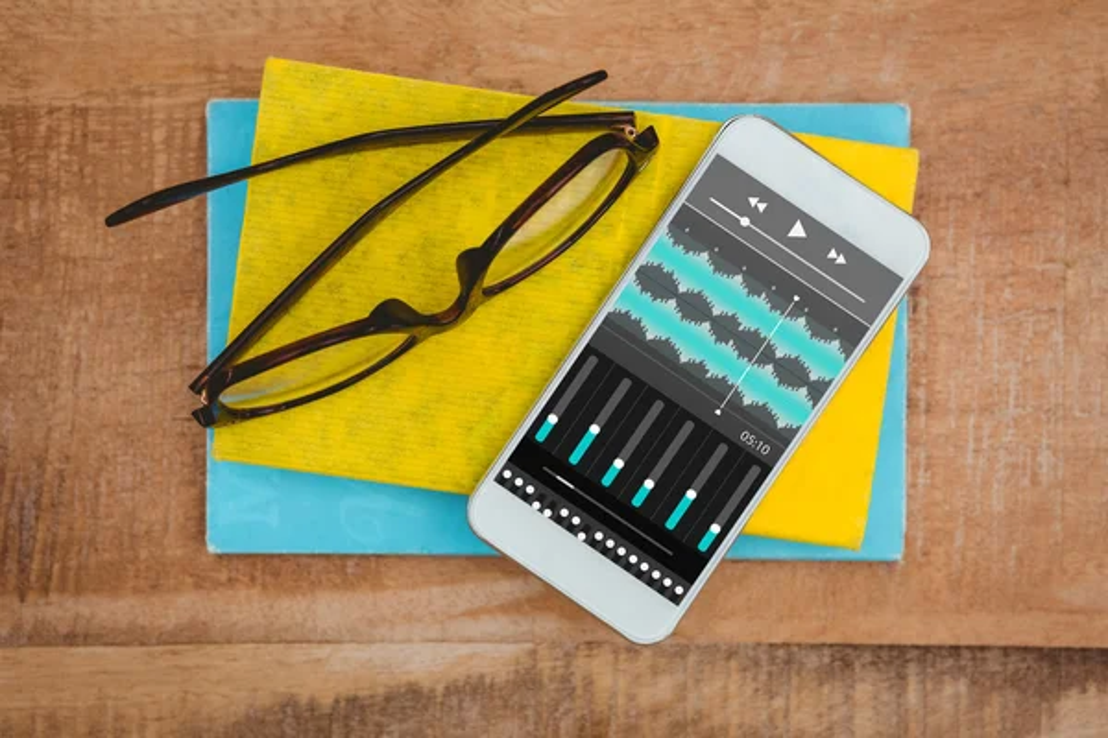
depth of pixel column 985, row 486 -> 39.6 cm
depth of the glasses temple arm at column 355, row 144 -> 37.3 cm
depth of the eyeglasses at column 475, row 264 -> 36.4 cm
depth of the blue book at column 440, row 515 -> 39.3 cm
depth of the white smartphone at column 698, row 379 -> 38.4 cm
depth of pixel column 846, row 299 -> 38.1 cm
